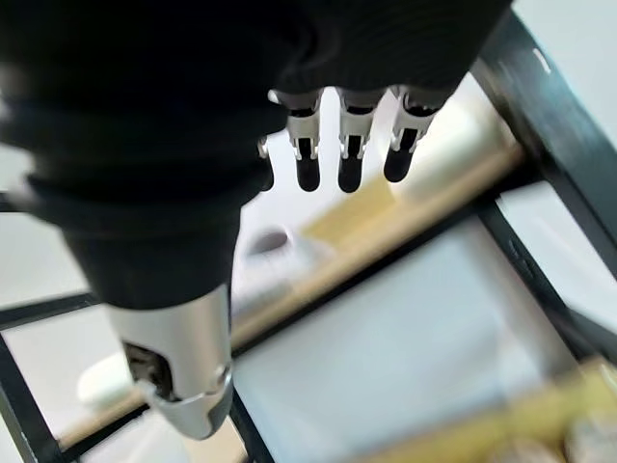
Give me the range from the camera to the spot at pixel x=159, y=231. In centimeters, please.
5.0
Give me the range from the camera to the spot at pixel x=476, y=161. In centimeters, please.
19.5
Give me the range from the camera to the spot at pixel x=577, y=179. In centimeters, please.
16.2
